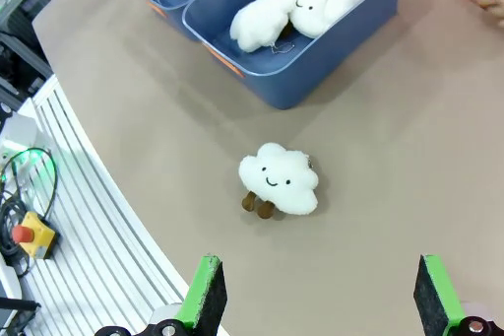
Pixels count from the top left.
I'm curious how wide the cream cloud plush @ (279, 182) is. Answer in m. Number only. 0.064
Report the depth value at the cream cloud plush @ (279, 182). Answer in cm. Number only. 40.1
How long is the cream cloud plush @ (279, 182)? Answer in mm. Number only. 96
